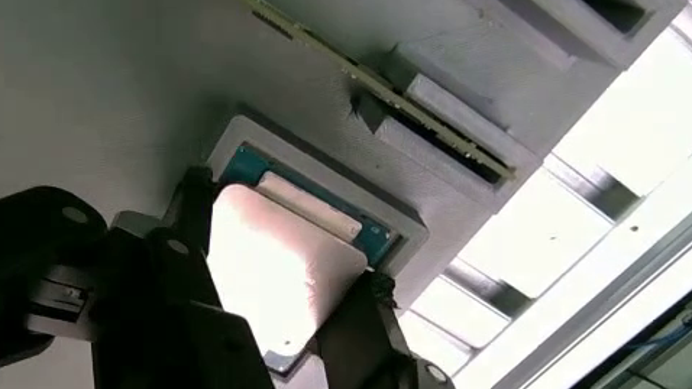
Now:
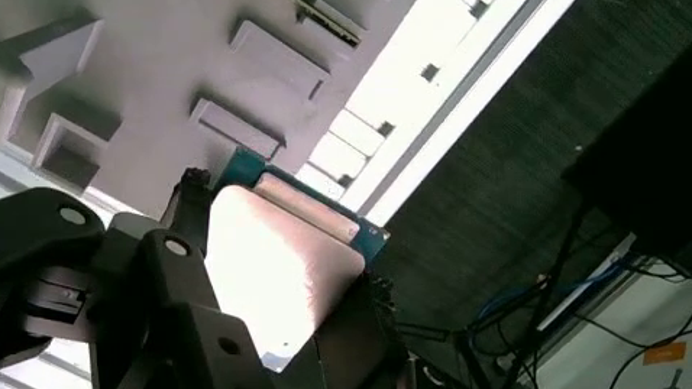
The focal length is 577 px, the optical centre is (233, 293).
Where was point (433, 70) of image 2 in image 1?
[626, 200]
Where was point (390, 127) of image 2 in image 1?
[521, 300]
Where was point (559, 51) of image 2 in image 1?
hidden
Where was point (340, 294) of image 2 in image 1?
moved
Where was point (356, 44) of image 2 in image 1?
[498, 174]
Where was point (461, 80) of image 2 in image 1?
[679, 218]
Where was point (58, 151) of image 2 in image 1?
out of view
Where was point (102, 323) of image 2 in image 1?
on the gripper
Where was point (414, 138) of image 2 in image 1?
[567, 317]
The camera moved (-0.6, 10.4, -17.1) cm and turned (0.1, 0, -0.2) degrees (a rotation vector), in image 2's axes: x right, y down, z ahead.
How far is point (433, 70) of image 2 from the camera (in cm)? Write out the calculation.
In image 1: (626, 200)
Lens distortion: small
Without the rotation = (626, 200) rotated by (-0.1, 0, 0.2) degrees = (626, 202)
Shift in x = 626 - 433 = 193 px
Pixels from centre = 626 - 233 = 393 px
Depth = (focal length * move right - pixels from centre * move ahead) / shift = (577 * (-0.6) - 393 * (-17.1)) / 193 = (-346.2 - (-6720.3)) / 193 = 6374.1 / 193 = 33.0 cm
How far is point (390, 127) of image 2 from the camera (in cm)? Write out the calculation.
In image 1: (521, 300)
Lens distortion: small
Without the rotation = (521, 300) rotated by (-0.1, 0, 0.2) degrees = (521, 302)
Shift in y = 302 - 127 = 175 px
Pixels from centre = 302 - 293 = 9 px
Depth = (focal length * move down - pixels from centre * move ahead) / shift = (577 * 10.4 - 9 * (-17.1)) / 175 = (6000.8 - (-153.9)) / 175 = 6154.7 / 175 = 35.2 cm
